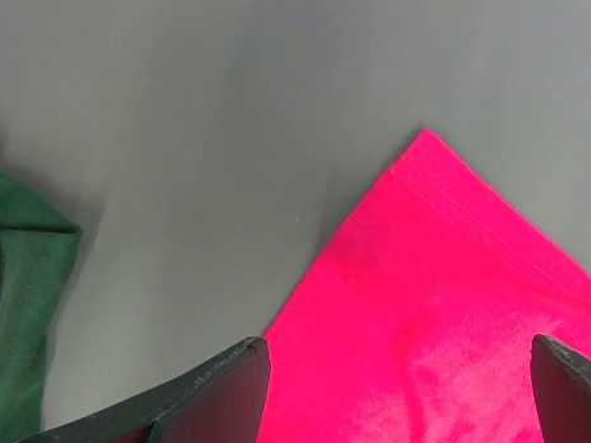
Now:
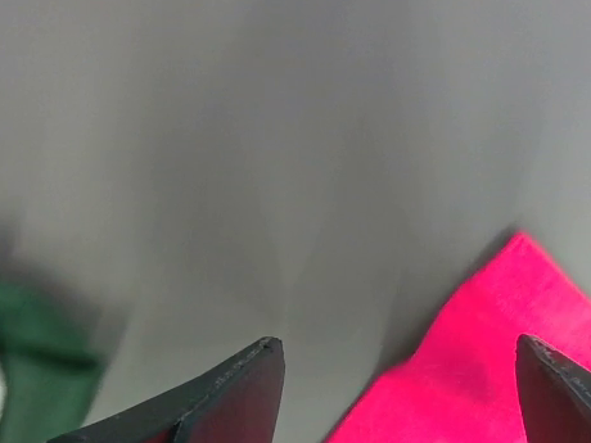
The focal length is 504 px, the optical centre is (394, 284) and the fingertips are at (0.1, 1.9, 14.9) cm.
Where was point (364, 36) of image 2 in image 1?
out of view
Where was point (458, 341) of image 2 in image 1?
[384, 221]
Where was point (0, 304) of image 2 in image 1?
out of view
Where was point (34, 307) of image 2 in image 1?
[18, 195]
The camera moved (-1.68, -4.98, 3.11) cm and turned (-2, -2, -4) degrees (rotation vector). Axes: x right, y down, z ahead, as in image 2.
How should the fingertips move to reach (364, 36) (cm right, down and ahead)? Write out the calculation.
In image 1: out of view, so can't triangulate
Depth: about 14.1 cm
Right of the camera = (x - centre x) * depth / focal length = (364 - 394) * 14.1 / 504 = -0.8 cm
Down from the camera = (y - centre y) * depth / focal length = (36 - 284) * 14.1 / 504 = -6.9 cm
Offset = (right, down, depth) - fingertips = (-0.8, -6.9, 14.1) - (0.1, 1.9, 14.9) = (-0.9, -8.8, -0.8) cm
If I closed now, would that point be between the fingertips? no
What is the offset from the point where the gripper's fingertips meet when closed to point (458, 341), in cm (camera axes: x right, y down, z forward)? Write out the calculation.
In image 1: (384, 221)
Lens distortion: small
With the camera's turn undone = (384, 221) rotated by (2, 2, 4) degrees = (407, 203)
Disparity in y = 203 - 341 = -138 px
Pixels from centre = 203 - 284 = -81 px
Depth = (focal length * move down - pixels from centre * move ahead) / disparity = (504 * (-4.98) - (-81) * 3.11) / (-138) = (-2509.92 - (-251.91)) / (-138) = -2258.01 / (-138) = 16.4 cm
Right of the camera = (x - centre x) * depth / focal length = (458 - 394) * 16.4 / 504 = 2.1 cm
Down from the camera = (y - centre y) * depth / focal length = (341 - 284) * 16.4 / 504 = 1.9 cm
Offset = (right, down, depth) - fingertips = (2.1, 1.9, 16.4) - (0.1, 1.9, 14.9) = (2.0, 0.0, 1.5) cm
If I closed now, would that point be between the fingertips? maybe
